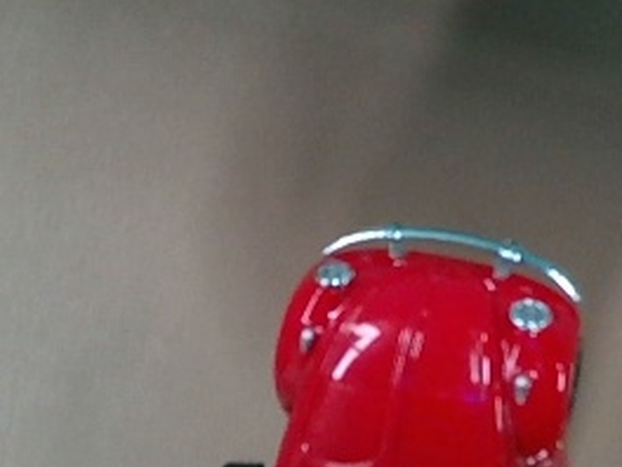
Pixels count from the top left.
How far away from the viewer does the point at x=31, y=64 sit?
(1) 9 cm
(2) 91 cm
(3) 19 cm
(4) 41 cm
3

Pick the farther one: the point at x=309, y=175 or the point at x=505, y=324.
(1) the point at x=505, y=324
(2) the point at x=309, y=175
2

I want to know how far the point at x=241, y=291 is from the point at x=43, y=298.
4 cm

